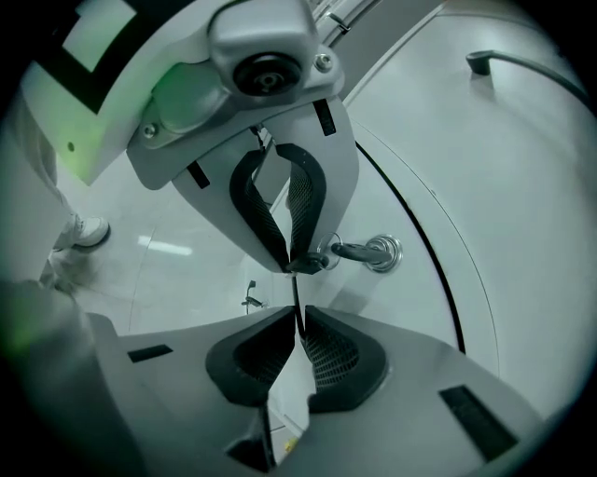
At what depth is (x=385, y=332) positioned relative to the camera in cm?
4.8

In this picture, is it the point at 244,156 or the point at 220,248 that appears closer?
the point at 244,156

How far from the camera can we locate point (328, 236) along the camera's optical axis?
4.70 inches

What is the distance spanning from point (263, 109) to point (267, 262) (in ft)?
0.374

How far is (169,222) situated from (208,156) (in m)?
0.495

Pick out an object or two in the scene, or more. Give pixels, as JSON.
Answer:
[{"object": "dark bar handle", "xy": [522, 61]}, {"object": "round lock", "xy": [384, 251]}]

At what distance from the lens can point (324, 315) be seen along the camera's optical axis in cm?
8.0

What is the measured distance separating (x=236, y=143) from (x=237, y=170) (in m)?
0.016

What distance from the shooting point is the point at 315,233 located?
115mm

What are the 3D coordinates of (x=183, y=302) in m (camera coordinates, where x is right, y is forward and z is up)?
(-0.323, 0.310, -0.181)

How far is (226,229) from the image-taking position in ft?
0.341

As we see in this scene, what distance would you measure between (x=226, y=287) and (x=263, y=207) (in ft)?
1.282

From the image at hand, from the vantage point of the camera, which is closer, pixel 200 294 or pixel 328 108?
pixel 328 108

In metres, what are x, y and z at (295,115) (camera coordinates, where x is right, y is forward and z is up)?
(-0.002, 0.067, 0.071)

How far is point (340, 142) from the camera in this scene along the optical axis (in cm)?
8.0

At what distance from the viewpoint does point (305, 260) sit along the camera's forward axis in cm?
9.6

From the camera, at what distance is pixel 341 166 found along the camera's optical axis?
3.57 inches

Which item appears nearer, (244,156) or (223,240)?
(244,156)
